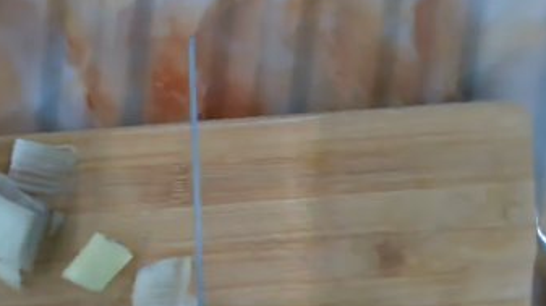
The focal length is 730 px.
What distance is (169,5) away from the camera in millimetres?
351

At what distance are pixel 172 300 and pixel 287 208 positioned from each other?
0.069 m

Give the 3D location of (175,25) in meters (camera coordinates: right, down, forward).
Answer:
(-0.047, -0.062, 0.352)

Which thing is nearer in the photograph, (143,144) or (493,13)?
(143,144)

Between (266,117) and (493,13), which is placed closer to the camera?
(266,117)

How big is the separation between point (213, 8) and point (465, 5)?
0.404 feet

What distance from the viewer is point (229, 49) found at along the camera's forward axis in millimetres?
355

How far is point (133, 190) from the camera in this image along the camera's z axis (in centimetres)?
33.6

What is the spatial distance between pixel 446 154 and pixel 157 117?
13.8 cm

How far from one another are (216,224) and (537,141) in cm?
16.4

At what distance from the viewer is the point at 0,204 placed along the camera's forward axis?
0.315 m

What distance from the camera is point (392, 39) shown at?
36.4cm

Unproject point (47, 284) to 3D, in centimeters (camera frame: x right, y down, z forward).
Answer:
(-10.5, 6.1, 33.3)

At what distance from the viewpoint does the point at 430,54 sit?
1.201ft

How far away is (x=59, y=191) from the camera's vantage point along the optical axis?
1.087 feet

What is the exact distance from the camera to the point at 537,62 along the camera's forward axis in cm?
37.2

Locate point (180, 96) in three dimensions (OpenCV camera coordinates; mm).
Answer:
(-45, -28, 354)

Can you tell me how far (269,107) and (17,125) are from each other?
4.85 inches

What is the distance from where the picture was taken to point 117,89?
35.0 cm

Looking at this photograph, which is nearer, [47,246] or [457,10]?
[47,246]

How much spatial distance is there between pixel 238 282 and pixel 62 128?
0.370 feet
